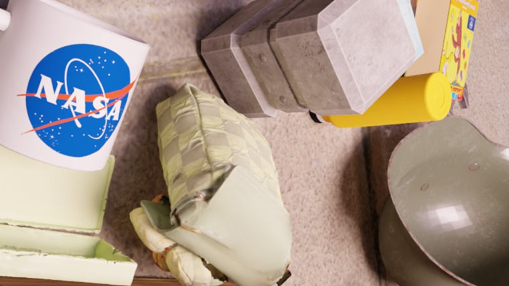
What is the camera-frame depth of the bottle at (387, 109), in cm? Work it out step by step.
Opposite edges: (310, 115), (451, 93)
Real size across the view ≈ 14.1 cm
Size in the image = sqrt((451 - 310)^2 + (115 - 93)^2) = 143 px
Focal length ≈ 610 px
Distance = focal length * real size / size in the image = 610 * 14.1 / 143 = 60.1 cm
